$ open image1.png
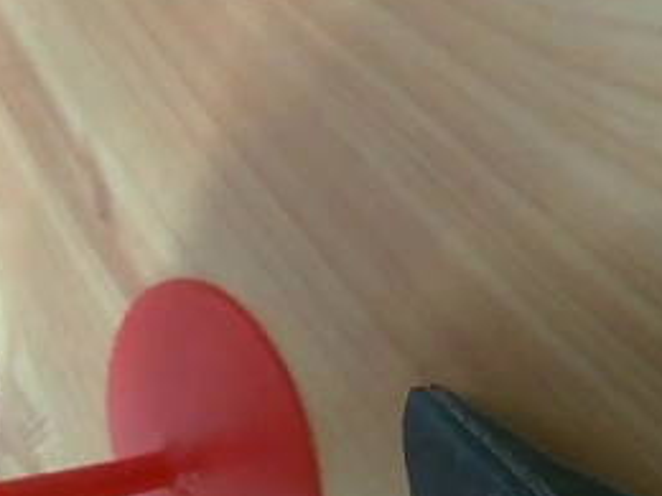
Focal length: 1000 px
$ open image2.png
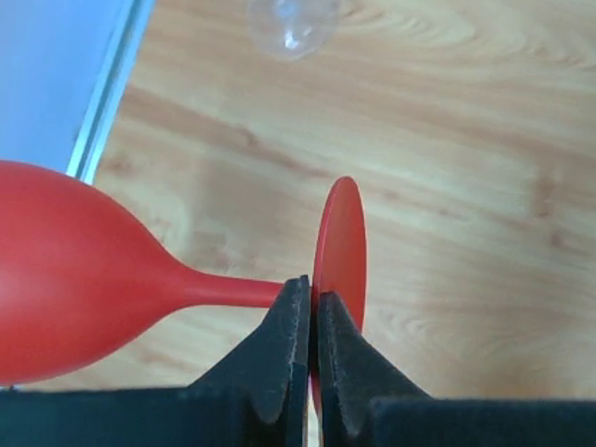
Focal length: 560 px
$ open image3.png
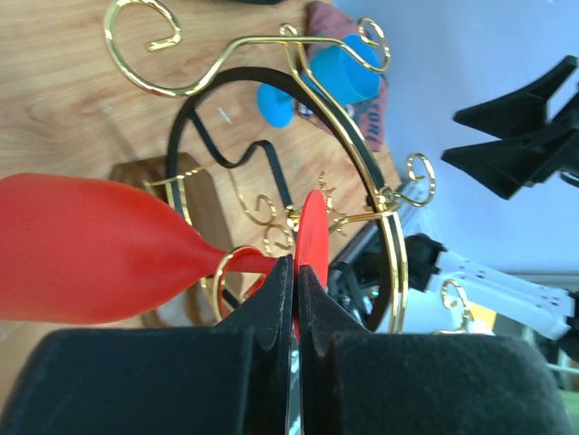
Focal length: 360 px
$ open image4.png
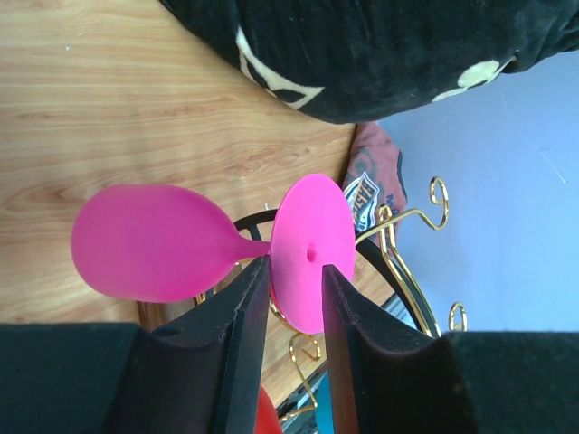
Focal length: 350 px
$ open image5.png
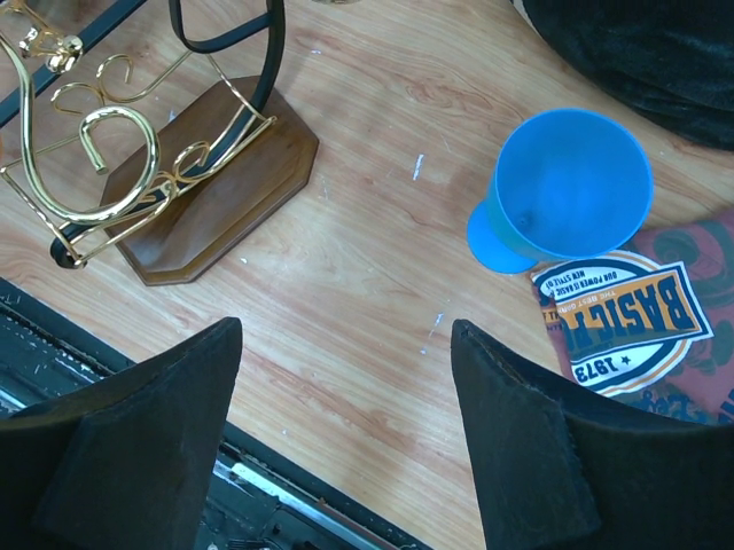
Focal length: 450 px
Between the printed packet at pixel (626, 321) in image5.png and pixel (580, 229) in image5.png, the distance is 12.3 cm.
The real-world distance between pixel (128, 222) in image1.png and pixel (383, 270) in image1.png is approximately 8.0 cm.
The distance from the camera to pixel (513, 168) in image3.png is 34.9 cm.
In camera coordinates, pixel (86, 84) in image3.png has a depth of 38.2 cm.
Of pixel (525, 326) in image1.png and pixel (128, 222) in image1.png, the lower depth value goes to pixel (525, 326) in image1.png.
